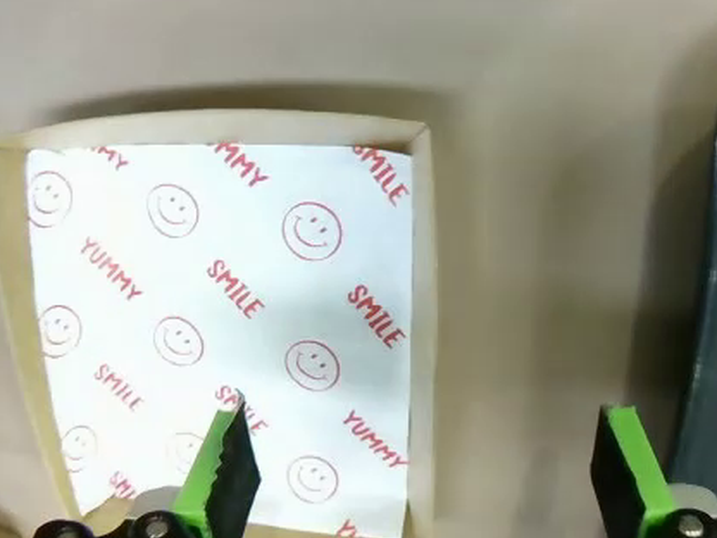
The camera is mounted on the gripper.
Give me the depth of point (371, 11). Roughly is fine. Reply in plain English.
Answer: It's roughly 155 millimeters from the lens.
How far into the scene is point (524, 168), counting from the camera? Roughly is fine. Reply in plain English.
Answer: Somewhere near 161 millimeters.
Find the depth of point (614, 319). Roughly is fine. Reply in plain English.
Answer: Depth: 170 millimeters.
